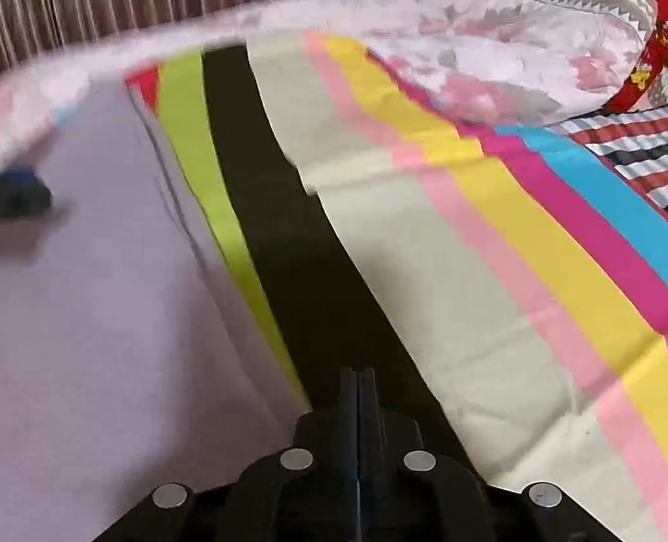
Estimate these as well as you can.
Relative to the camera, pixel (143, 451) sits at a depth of 12.1 cm.
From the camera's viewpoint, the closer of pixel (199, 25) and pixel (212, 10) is pixel (199, 25).
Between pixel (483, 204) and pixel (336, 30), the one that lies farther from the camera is pixel (336, 30).
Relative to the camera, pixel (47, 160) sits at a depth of 23.7 cm.
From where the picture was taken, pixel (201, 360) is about 14.6 cm away.
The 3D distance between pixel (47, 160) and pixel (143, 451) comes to 23.9 cm.
